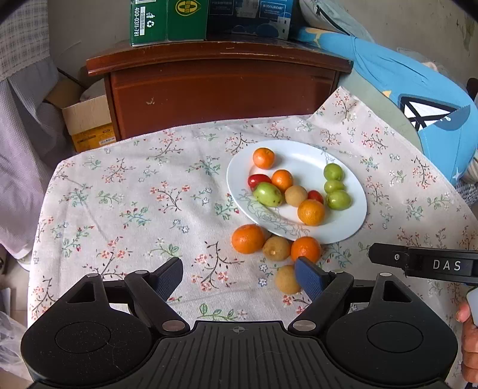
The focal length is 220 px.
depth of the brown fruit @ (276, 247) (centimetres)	22.0
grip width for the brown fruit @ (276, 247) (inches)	1.1
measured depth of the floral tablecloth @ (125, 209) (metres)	0.261
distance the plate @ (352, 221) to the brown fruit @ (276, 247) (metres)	0.121
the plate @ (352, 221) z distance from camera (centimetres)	26.5
